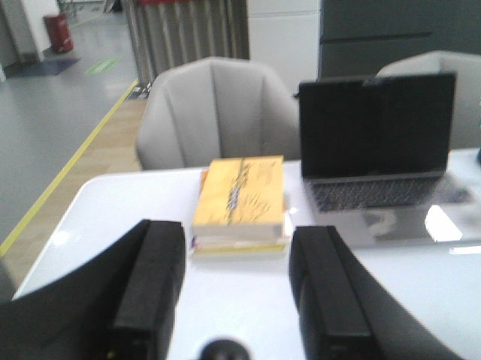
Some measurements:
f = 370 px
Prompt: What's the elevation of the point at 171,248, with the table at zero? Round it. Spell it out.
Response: thirty-six centimetres

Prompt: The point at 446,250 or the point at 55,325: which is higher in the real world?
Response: the point at 55,325

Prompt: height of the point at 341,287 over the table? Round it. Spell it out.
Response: thirty-six centimetres

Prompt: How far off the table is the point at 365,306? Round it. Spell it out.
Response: thirty-six centimetres

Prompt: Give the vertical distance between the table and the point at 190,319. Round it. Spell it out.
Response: zero centimetres

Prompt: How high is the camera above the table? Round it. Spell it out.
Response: forty-three centimetres

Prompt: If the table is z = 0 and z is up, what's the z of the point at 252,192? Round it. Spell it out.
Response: six centimetres

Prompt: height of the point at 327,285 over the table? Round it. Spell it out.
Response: thirty-six centimetres

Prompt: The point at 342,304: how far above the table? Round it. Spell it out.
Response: thirty-six centimetres

